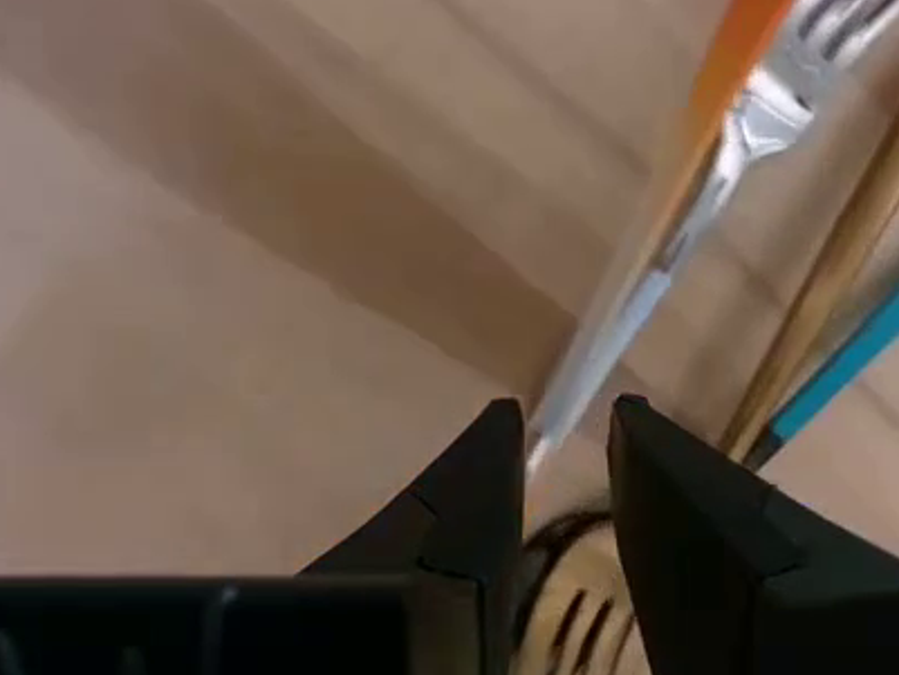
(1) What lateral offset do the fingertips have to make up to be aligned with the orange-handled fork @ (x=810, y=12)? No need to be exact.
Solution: 4cm right.
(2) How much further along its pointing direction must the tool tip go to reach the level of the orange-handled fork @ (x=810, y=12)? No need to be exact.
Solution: 3cm.
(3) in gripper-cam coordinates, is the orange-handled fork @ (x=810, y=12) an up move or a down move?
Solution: Up.
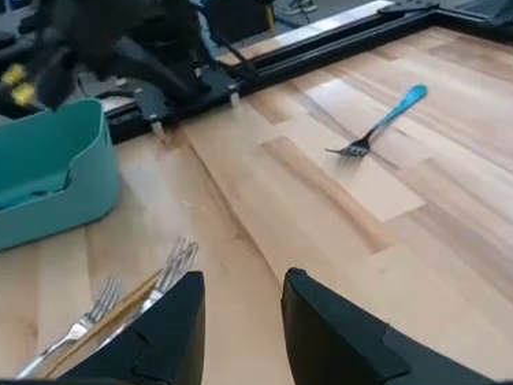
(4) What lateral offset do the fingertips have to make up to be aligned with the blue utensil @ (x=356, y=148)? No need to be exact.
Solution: 13cm right.
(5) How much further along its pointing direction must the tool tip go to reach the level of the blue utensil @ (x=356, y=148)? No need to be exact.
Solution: 32cm.
